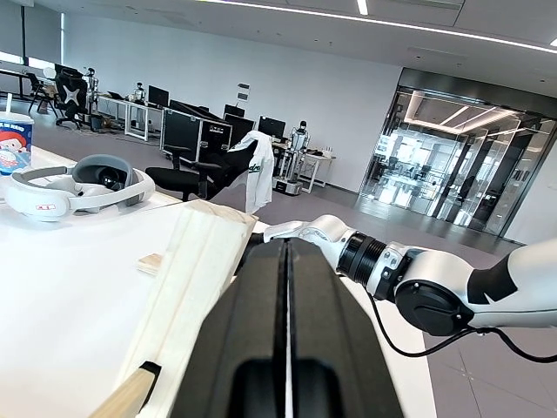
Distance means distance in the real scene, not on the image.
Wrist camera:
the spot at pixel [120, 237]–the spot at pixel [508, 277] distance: 0.61 m
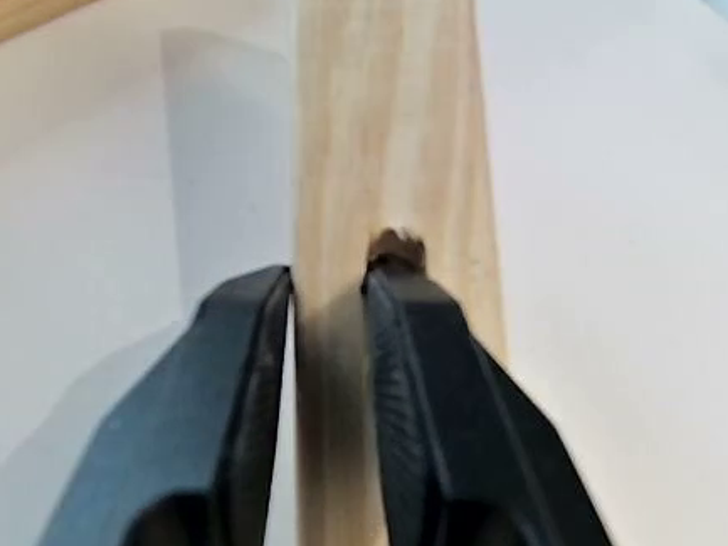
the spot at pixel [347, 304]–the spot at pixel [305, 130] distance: 0.04 m
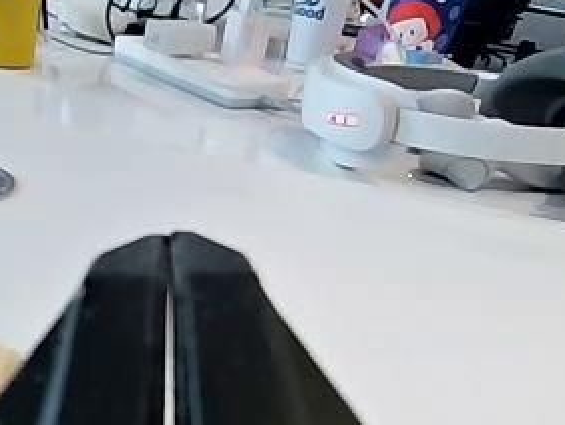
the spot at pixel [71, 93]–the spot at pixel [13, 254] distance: 0.31 m
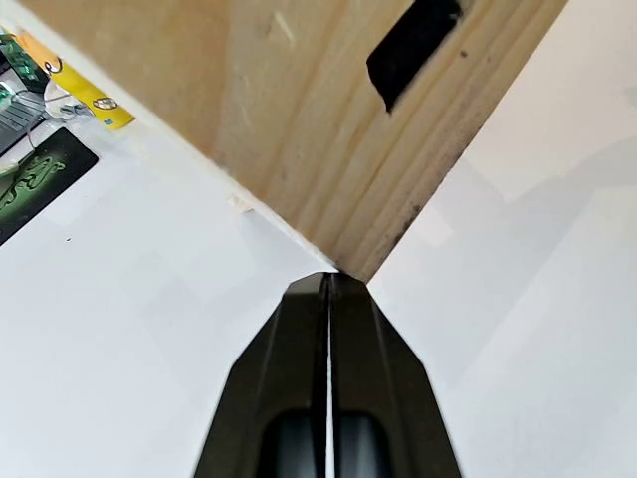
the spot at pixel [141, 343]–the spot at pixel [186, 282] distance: 0.06 m
